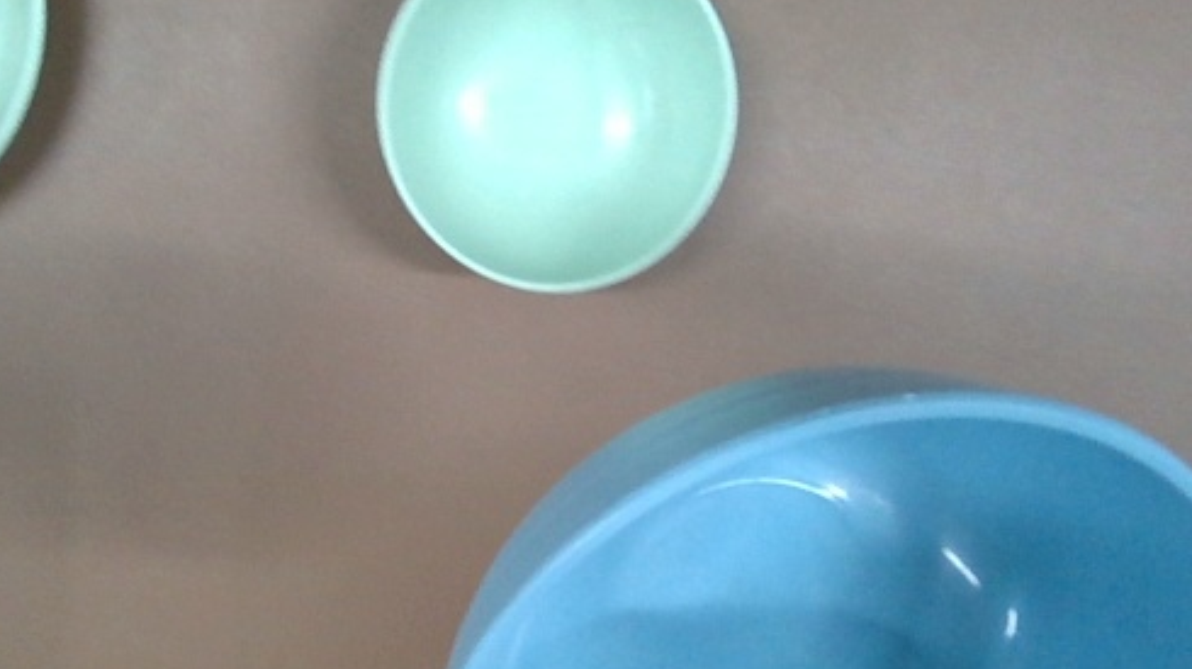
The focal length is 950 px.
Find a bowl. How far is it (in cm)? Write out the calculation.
Position in the image: (555, 93)
Opposite edges: (378, 103), (735, 103)
Size in pixels = 735 - 378 = 357 px
Real size ≈ 13.6 cm
Depth = focal length × real size / size in pixels = 950 × 13.6 / 357 = 36.2 cm
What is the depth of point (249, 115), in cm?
39.5
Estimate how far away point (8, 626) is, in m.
0.45
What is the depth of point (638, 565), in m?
0.18
